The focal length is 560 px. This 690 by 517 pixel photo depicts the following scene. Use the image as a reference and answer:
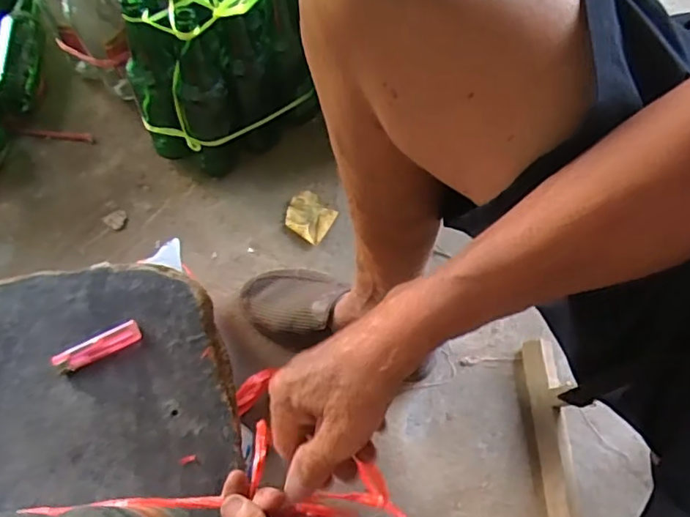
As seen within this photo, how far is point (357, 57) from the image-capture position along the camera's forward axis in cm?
36.2

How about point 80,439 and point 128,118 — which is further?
point 128,118

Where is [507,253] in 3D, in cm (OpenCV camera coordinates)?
(9.4, -0.3, 32.4)

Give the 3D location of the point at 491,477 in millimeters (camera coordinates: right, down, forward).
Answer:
(179, 269, 693)

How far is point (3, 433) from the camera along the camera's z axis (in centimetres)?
51.9

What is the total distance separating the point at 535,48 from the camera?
33.0cm

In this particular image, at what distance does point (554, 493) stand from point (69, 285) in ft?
1.934

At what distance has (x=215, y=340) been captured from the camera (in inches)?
21.36

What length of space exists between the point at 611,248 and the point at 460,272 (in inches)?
3.40

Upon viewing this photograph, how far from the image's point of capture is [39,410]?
0.523m

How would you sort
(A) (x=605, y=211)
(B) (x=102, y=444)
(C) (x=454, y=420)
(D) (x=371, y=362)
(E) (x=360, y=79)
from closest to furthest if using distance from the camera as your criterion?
1. (A) (x=605, y=211)
2. (D) (x=371, y=362)
3. (E) (x=360, y=79)
4. (B) (x=102, y=444)
5. (C) (x=454, y=420)

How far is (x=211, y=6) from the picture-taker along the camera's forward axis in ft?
2.308

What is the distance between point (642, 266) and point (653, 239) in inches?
0.82

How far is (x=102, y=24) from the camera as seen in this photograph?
2.986ft

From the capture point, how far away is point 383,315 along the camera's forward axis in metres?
0.347

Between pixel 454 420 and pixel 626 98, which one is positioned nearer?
pixel 626 98

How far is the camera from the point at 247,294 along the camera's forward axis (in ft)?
2.520

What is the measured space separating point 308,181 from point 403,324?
0.579 meters

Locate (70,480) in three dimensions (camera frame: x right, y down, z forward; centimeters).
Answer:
(-23.8, 19.3, 49.0)

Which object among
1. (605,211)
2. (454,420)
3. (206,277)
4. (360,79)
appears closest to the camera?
(605,211)

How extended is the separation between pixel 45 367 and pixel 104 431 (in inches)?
3.63

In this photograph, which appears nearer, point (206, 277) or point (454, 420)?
point (454, 420)

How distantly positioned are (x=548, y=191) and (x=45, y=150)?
34.95 inches
